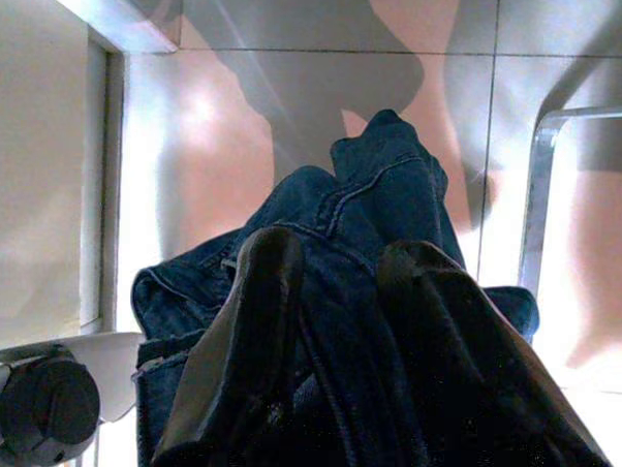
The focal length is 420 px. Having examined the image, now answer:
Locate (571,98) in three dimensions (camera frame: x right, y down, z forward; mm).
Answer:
(369, -191, 583)

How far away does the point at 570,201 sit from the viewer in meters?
0.602

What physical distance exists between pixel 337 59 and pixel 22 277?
50.5 cm

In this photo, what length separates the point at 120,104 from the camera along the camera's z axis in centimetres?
64.4

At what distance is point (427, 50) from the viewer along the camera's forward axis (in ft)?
1.970

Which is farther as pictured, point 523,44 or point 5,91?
point 523,44

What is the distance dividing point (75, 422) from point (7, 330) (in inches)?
9.02

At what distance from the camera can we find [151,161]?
665mm

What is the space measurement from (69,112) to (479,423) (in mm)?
610

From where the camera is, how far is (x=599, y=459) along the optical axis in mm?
55

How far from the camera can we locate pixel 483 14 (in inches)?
23.16

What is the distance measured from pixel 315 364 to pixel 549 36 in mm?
671

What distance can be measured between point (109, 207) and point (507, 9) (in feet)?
2.199

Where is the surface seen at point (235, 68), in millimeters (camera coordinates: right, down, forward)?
(-117, -253, 635)

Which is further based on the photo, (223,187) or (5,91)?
(223,187)

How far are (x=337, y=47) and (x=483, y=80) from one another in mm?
217

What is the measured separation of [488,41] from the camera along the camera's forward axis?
1.938 ft

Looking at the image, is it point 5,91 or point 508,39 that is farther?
point 508,39

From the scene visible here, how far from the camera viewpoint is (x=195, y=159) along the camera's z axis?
2.153 ft

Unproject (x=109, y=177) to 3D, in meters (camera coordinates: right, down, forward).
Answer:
(-0.323, -0.090, 0.661)

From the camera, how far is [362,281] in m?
0.113
